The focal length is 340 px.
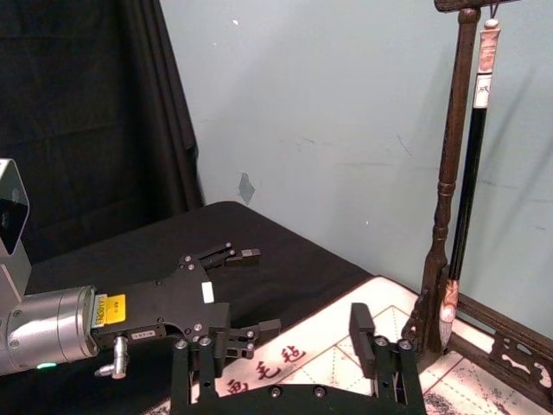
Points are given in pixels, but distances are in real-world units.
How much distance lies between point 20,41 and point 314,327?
2.808 feet

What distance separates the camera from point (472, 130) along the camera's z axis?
0.217 metres

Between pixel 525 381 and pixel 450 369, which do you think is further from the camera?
pixel 450 369

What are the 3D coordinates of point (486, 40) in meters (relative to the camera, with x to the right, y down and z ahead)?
(0.122, -0.096, 0.193)

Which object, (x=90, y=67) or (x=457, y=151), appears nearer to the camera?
(x=457, y=151)

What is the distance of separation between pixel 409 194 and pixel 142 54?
0.709 metres

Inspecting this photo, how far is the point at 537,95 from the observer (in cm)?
28.5

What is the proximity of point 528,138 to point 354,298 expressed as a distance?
0.264 metres

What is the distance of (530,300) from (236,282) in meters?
0.364

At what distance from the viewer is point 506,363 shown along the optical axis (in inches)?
10.62

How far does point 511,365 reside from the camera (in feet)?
0.882

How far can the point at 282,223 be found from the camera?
66.6 cm

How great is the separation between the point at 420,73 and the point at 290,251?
13.00 inches

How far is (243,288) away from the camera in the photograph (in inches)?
19.85

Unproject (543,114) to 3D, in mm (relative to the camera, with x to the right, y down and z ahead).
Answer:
(228, -79, 285)

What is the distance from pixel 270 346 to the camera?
0.396m

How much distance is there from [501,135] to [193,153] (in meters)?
0.749

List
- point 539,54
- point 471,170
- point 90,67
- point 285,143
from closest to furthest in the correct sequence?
point 471,170, point 539,54, point 285,143, point 90,67

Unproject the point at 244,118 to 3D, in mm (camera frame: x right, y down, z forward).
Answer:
(-60, -176, 674)

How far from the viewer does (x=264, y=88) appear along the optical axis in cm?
58.9

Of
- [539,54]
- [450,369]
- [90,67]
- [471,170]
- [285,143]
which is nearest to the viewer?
[471,170]

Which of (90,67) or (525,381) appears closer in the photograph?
(525,381)

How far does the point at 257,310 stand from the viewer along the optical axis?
455 millimetres
